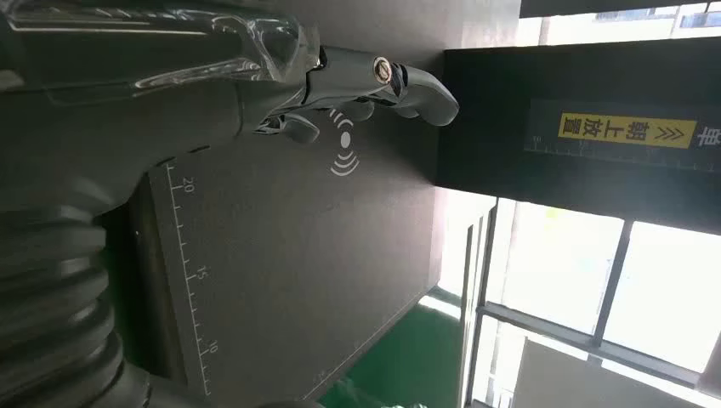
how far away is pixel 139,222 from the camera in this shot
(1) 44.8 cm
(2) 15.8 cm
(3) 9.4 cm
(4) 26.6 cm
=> 2
